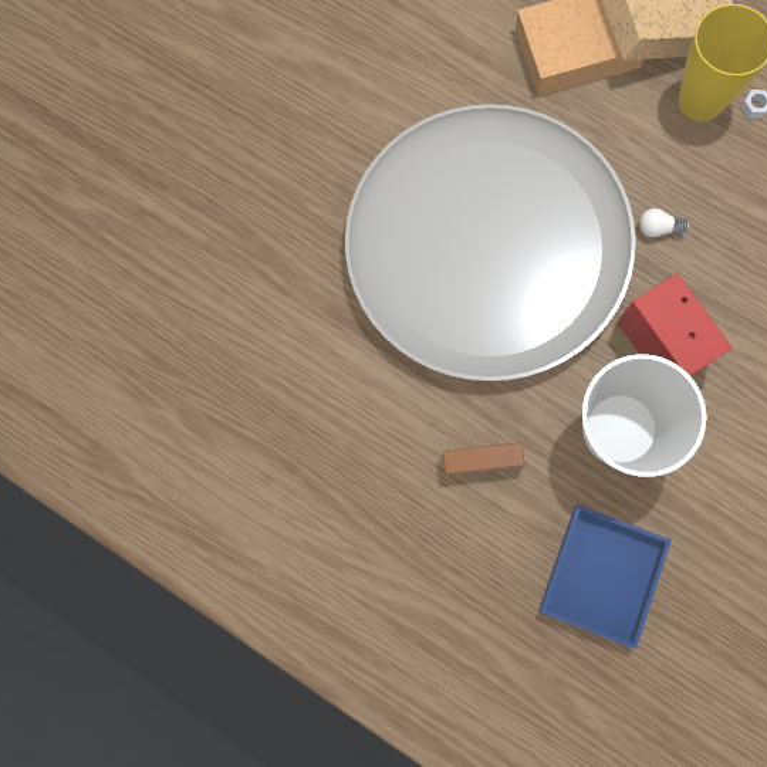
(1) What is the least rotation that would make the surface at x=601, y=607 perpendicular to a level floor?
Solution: 90 degrees
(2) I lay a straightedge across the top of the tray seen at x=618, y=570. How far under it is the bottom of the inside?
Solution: 12mm
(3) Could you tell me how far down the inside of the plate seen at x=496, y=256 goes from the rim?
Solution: 18mm
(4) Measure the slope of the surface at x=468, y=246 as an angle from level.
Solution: 0 degrees
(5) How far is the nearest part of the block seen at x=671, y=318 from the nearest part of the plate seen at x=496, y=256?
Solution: 5mm
